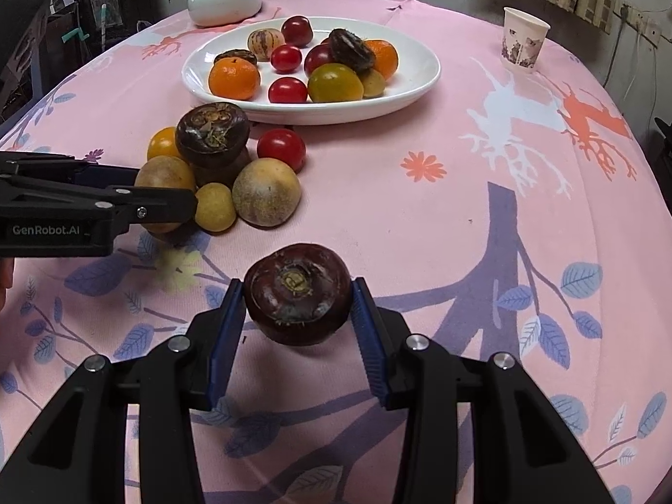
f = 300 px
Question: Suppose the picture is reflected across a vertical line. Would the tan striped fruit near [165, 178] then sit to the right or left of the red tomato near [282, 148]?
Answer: right

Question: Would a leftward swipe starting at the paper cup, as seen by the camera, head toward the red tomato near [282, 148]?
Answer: yes

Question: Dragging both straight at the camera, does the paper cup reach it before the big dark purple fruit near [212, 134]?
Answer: no

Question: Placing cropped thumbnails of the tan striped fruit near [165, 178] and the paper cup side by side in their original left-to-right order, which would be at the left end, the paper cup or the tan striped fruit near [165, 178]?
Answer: the tan striped fruit

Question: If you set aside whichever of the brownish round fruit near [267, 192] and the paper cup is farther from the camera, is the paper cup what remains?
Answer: no

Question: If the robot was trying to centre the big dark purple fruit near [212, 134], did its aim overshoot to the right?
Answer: yes

